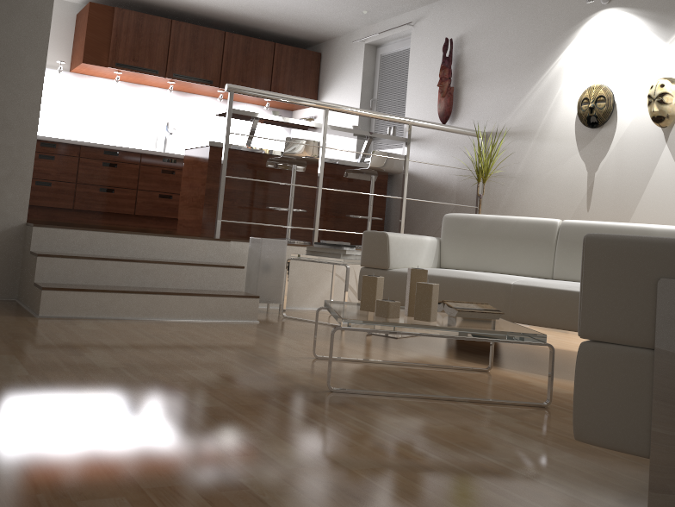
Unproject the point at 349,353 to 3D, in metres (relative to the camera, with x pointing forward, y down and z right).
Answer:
(3.57, 0.45, 0.05)

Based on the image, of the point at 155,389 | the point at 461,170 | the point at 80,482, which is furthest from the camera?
the point at 461,170

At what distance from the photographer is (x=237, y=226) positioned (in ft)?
21.3

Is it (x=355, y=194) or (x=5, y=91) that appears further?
(x=355, y=194)

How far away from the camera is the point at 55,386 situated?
7.70 feet

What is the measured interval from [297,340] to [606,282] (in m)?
2.53

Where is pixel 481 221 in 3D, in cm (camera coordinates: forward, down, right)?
(457, -20, 87)

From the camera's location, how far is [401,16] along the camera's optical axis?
7.36 meters

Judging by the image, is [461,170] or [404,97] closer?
[461,170]

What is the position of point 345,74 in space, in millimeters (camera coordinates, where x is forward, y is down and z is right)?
(8224, -1985, 92)

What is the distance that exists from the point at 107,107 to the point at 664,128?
5743mm

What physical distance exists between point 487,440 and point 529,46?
4.36 metres

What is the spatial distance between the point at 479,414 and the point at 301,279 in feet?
9.77

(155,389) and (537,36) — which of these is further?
(537,36)

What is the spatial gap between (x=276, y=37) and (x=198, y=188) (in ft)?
9.80

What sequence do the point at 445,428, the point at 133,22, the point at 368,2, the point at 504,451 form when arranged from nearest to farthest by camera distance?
the point at 504,451
the point at 445,428
the point at 368,2
the point at 133,22

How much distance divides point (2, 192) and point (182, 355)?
1975 millimetres

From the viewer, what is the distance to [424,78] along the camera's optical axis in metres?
6.97

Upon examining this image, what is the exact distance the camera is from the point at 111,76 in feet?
26.0

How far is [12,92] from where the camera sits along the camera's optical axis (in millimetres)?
4318

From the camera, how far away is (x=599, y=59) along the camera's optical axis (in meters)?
5.24

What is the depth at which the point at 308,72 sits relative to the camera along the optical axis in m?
8.65

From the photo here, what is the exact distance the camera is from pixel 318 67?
8.71 metres
